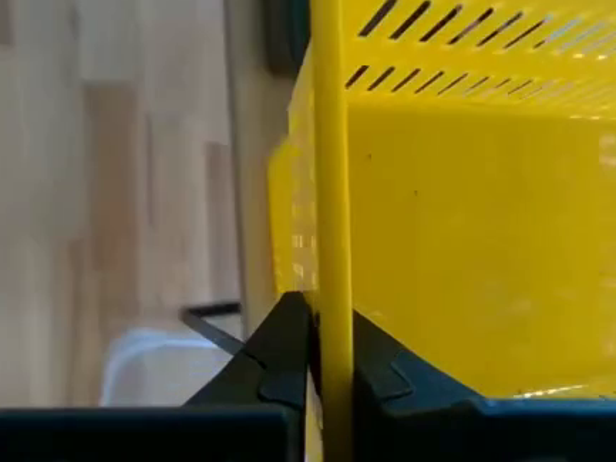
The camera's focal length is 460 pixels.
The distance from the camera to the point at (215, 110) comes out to 38.0 cm.
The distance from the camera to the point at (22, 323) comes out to 30.8 cm.
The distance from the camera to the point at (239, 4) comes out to 23.3 cm.
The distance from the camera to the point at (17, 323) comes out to 30.7 cm.
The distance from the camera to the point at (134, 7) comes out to 34.6 cm.
